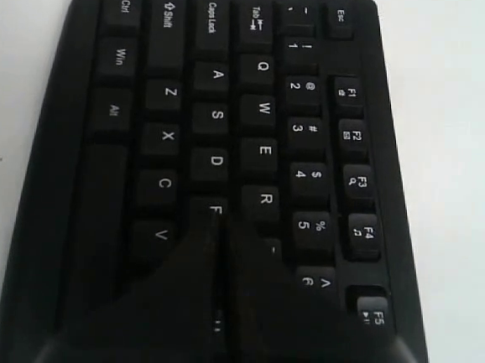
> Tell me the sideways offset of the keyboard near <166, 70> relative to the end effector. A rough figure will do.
About 2 cm left.
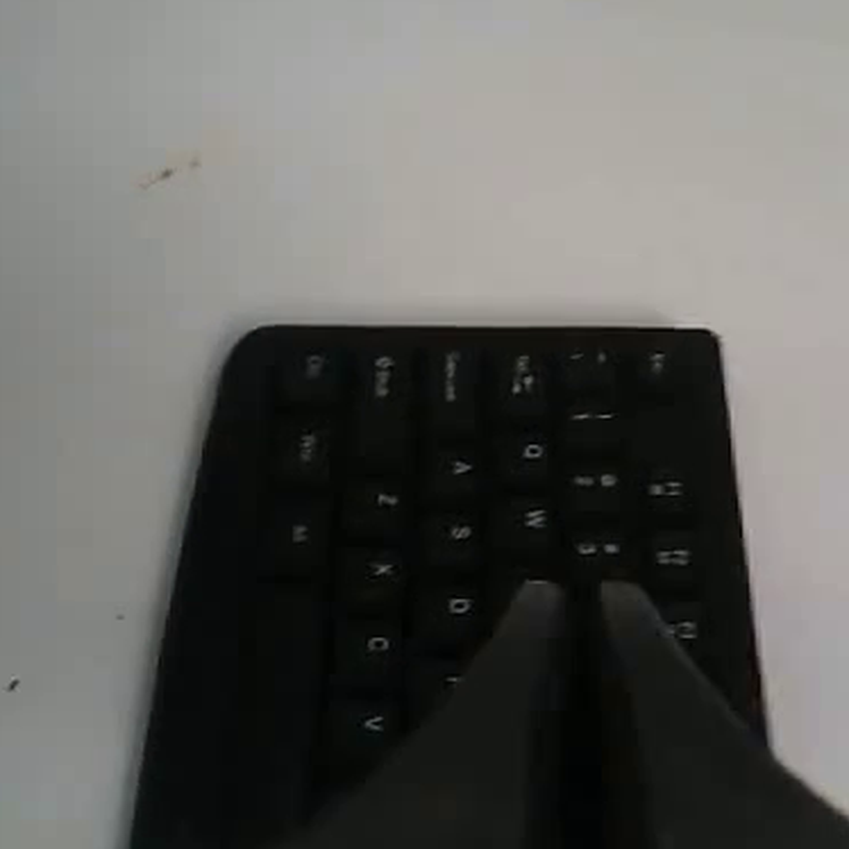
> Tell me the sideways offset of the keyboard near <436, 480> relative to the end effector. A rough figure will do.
About 3 cm left.
